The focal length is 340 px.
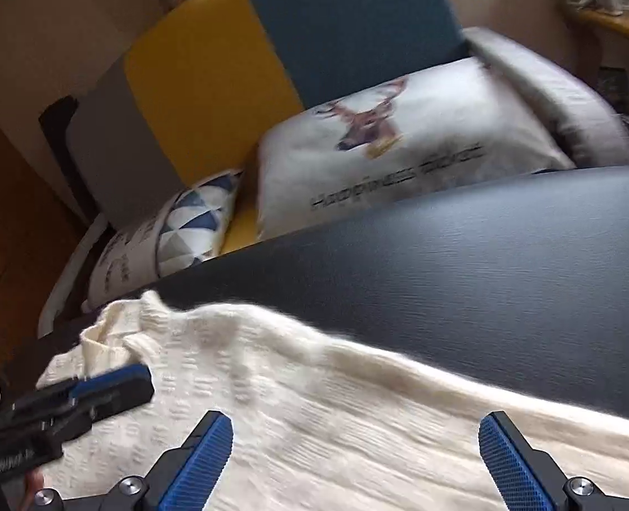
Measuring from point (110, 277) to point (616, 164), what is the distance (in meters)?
0.940

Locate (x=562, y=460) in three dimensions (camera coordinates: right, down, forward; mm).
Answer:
(112, 89, 103)

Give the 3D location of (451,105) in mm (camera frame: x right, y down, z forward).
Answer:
(210, -253, 483)

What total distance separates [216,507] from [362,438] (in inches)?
3.97

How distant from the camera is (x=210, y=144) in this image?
761 mm

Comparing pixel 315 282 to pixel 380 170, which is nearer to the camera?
pixel 315 282

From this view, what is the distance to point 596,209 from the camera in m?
0.177

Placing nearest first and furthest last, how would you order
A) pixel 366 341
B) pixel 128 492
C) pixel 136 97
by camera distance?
pixel 128 492 < pixel 366 341 < pixel 136 97

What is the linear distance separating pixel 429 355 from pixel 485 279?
0.195ft

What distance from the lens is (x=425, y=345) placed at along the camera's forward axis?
17.8cm

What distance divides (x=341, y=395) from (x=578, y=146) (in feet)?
1.145

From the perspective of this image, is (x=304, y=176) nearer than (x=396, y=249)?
No

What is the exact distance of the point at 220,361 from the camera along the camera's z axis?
22.7cm

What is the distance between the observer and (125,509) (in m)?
0.055

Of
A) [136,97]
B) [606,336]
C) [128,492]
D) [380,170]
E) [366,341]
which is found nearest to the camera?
[128,492]

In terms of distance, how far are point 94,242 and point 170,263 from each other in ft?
1.730

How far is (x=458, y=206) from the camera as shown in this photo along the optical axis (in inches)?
9.31

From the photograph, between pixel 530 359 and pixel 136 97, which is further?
pixel 136 97

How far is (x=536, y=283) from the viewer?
168 millimetres

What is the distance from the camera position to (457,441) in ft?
0.444

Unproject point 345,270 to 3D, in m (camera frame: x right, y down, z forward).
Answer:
(0.022, 0.011, 0.245)

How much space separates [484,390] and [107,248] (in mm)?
993

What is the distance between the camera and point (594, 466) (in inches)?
3.62
